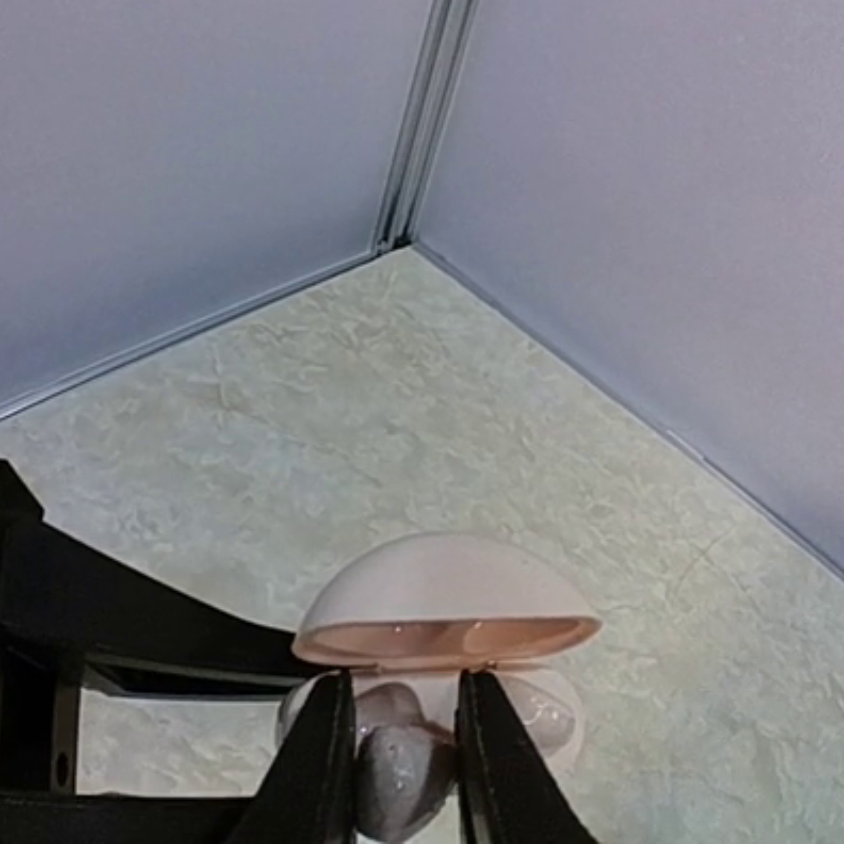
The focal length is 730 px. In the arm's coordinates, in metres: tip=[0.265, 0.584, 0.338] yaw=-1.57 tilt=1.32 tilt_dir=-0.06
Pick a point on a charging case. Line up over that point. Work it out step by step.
Charging case: pixel (446, 610)
Spot straight below the gripper: (403, 703)
Gap right in the image ≈ 0.005 m
Gap up in the image ≈ 0.011 m
Image right, in the arm's axes = (cos(yaw), sin(yaw)) = (cos(-1.57), sin(-1.57)) = (0.001, -1.000)
Image up, in the arm's axes = (-sin(yaw), cos(yaw)) = (1.000, 0.001)
Move = gap right × image right + gap up × image up = 0.005 × (0.001, -1.000) + 0.011 × (1.000, 0.001) = (0.011, -0.005) m
New position = tip + move = (0.265, 0.584) + (0.011, -0.005) = (0.276, 0.579) m
Distance to move = √(0.011² + (-0.005)²) = 0.012 m
Lined up before the move (within 0.02 m)? 0.012 < 0.02, so yes
